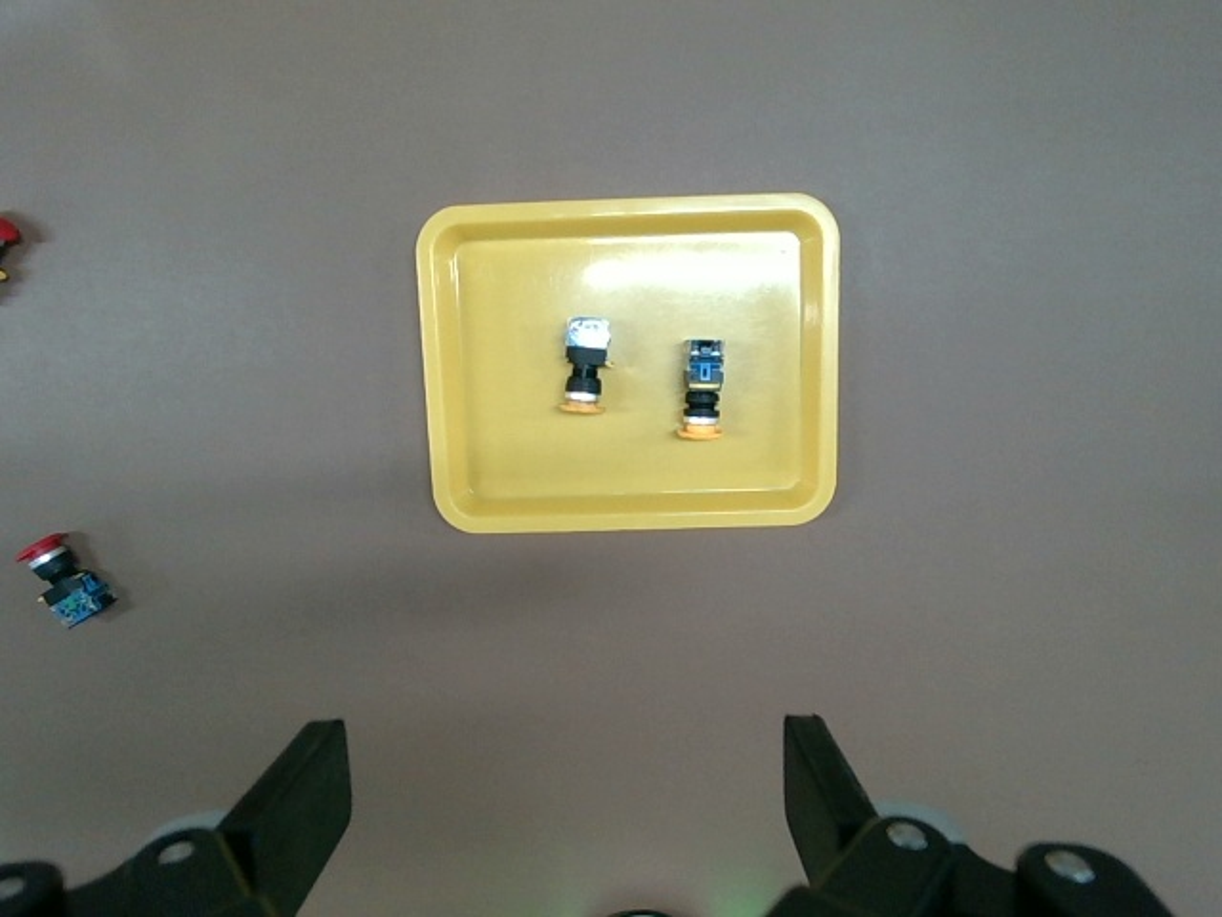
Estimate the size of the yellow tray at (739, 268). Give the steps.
Actual span ≈ 33.3 cm
Opposite edges: (426, 371), (836, 357)
Apparent span = √((836 - 426)² + (371 - 357)²) = 410 px
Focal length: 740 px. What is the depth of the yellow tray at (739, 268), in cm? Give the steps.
Depth = focal length × actual span / apparent span = 740 × 33.3 / 410 = 60.1 cm
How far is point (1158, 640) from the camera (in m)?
0.644
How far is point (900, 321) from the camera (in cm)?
60.9
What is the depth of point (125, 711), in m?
0.686
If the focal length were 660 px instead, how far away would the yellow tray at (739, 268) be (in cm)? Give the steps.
Depth = focal length × actual span / apparent span = 660 × 33.3 / 410 = 53.6 cm
